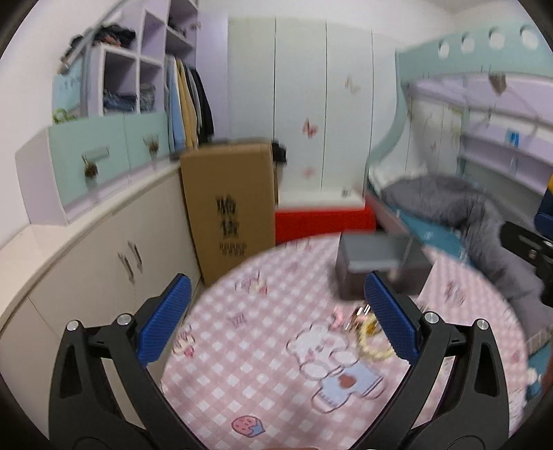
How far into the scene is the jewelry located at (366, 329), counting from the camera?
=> 0.237 m
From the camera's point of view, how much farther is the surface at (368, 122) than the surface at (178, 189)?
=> 0.542 m
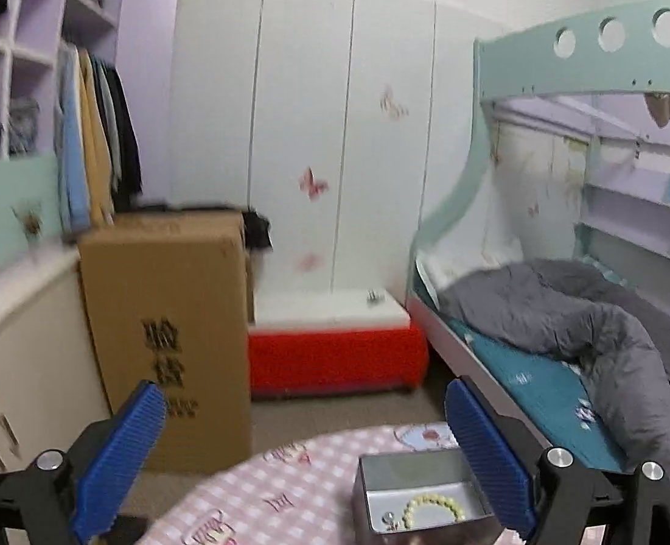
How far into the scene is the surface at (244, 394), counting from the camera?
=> 1.043 m
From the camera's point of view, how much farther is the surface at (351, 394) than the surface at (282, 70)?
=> 0.211 m
